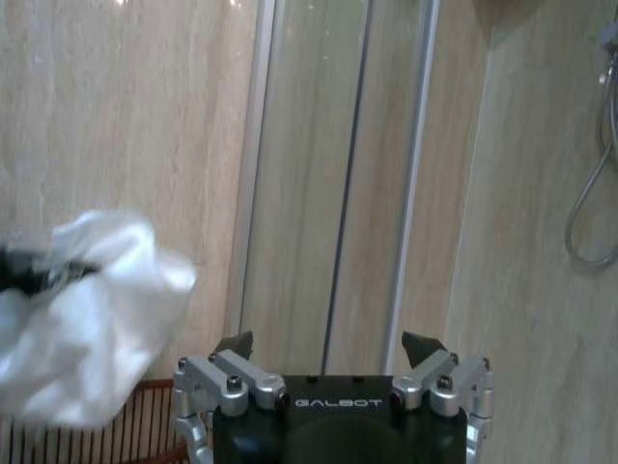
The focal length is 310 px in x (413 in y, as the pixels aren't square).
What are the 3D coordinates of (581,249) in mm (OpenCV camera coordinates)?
(722, 32, 849)

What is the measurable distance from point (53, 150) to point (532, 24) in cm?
132.6

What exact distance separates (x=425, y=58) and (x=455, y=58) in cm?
80.6

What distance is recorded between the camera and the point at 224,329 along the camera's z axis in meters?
0.751

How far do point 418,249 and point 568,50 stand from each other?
0.608 m

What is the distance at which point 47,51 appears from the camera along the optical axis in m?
0.557

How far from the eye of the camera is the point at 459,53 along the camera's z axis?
3.490 feet

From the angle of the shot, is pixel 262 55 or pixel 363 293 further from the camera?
pixel 363 293

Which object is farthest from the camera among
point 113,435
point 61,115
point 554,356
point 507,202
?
point 507,202

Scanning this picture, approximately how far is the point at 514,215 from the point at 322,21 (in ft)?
2.417

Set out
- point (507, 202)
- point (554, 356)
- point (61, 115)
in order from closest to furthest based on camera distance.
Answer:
point (61, 115) → point (554, 356) → point (507, 202)

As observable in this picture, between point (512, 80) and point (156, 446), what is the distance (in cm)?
131.1

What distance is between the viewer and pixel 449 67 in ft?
3.436

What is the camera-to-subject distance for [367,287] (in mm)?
977

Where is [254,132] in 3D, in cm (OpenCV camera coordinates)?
(-13.6, -17.4, 72.1)

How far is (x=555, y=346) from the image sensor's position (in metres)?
0.869

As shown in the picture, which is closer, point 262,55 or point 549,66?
point 262,55

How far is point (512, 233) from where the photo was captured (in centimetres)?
99.5

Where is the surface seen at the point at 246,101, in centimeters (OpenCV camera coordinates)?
(-15.6, -23.3, 73.2)

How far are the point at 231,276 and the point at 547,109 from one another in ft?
3.260

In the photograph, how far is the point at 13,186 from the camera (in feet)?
1.827

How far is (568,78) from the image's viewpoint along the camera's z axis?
920 millimetres

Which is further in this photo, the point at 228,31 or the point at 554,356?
the point at 554,356
